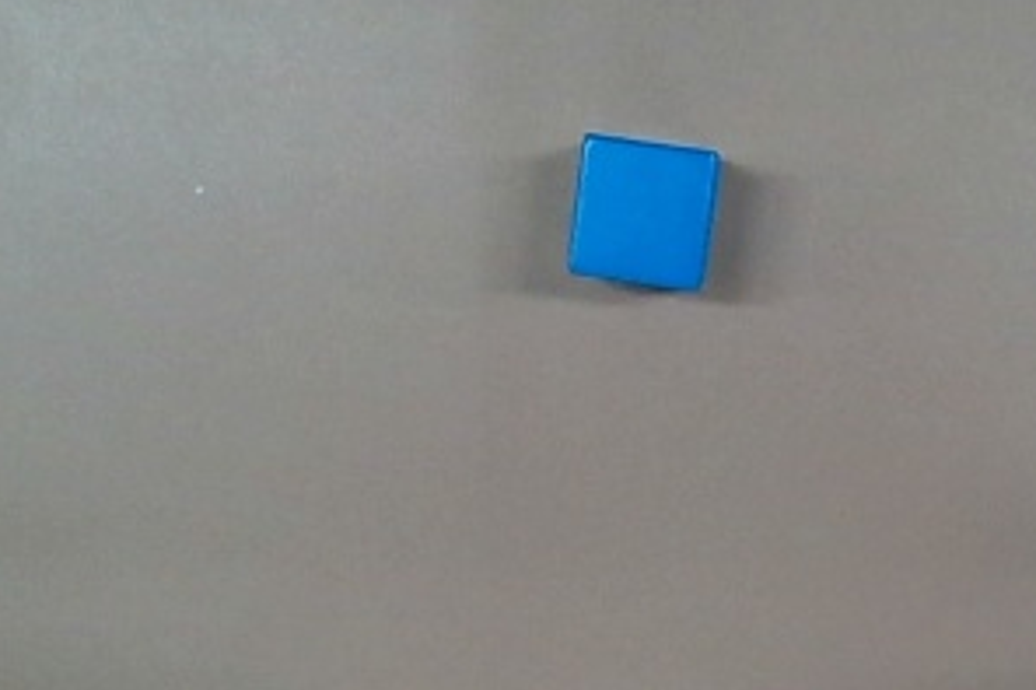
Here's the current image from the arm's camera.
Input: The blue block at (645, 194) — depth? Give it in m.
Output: 0.486 m
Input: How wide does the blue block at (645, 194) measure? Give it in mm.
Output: 50 mm
